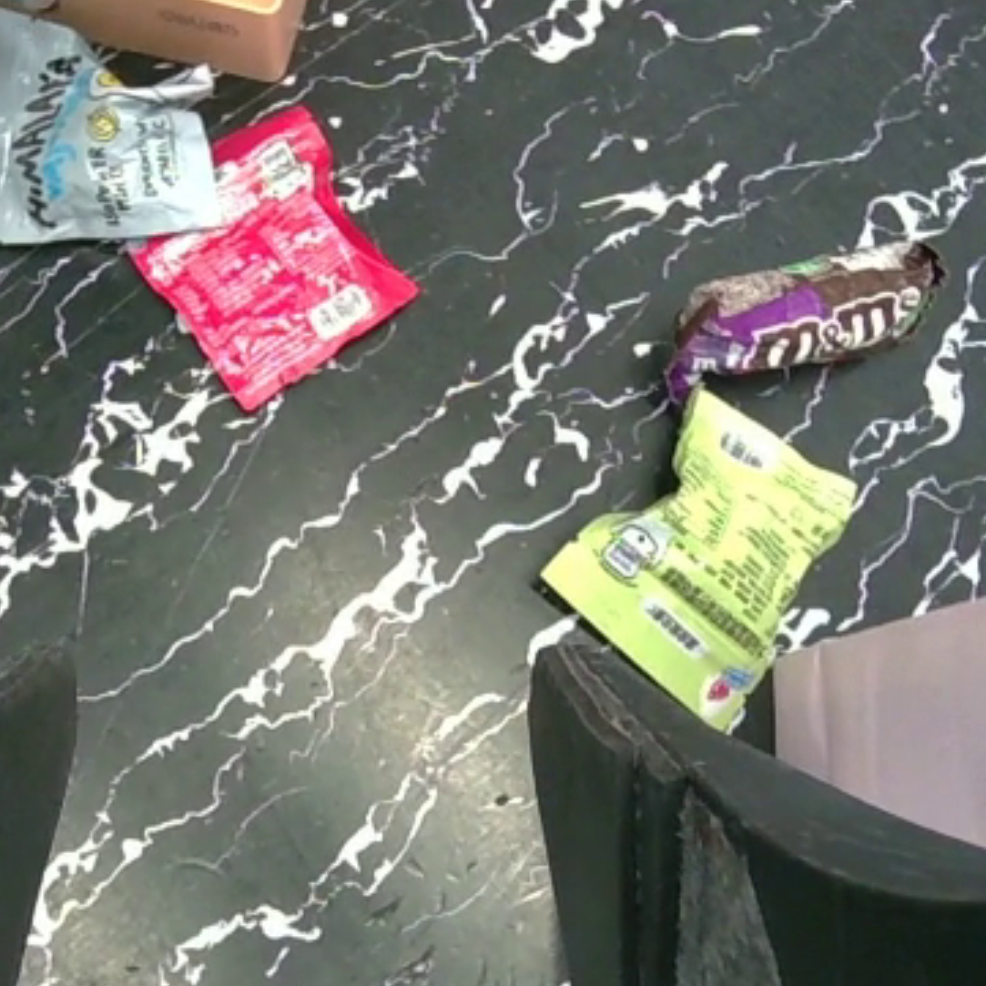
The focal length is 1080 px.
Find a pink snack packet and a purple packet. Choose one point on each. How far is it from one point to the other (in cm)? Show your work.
Pink snack packet: pixel (271, 288), depth ≈ 41.0 cm
Purple packet: pixel (837, 307), depth ≈ 38.6 cm
Gap across the image ≈ 20.6 cm
Depth gap = 41.0 − 38.6 = 2.4 cm
Total distance = √(gap across the image² + depth gap²) = √(20.6² + 2.4²) = 20.7 cm
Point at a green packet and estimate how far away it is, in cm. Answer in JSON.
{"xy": [684, 580], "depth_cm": 38.4}
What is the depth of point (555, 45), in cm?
45.0
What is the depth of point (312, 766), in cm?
38.3
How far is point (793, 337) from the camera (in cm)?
38.3
